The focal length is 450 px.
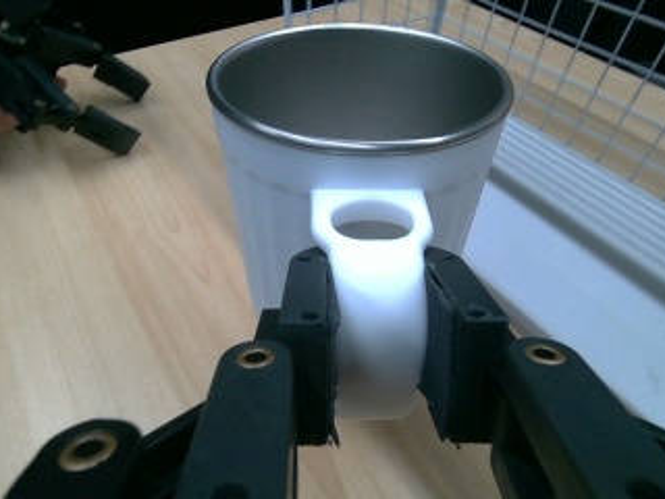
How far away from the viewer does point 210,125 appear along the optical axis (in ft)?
1.229

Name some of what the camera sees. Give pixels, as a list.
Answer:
- mug [358,146]

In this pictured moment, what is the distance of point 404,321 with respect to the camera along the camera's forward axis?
0.271ft

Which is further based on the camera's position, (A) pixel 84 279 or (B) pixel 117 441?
(A) pixel 84 279

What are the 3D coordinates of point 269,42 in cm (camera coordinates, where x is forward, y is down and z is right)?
(16.1, -7.4, -2.3)

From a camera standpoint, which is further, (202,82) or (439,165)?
(202,82)

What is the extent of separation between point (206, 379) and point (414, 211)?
167 millimetres

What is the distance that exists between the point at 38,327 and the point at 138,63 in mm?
306

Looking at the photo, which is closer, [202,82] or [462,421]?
[462,421]

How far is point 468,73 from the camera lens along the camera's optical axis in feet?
0.484

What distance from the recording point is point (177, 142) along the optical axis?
35.7 centimetres

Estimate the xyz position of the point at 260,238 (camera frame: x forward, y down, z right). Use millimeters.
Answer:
(143, -4, -23)

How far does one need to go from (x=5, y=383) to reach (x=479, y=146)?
9.54 inches

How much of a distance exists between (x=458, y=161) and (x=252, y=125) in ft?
0.157

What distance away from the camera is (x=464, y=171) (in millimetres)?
112

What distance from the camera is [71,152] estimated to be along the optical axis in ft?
1.128

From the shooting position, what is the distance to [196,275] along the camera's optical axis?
26.8 cm

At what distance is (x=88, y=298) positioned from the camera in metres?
0.255
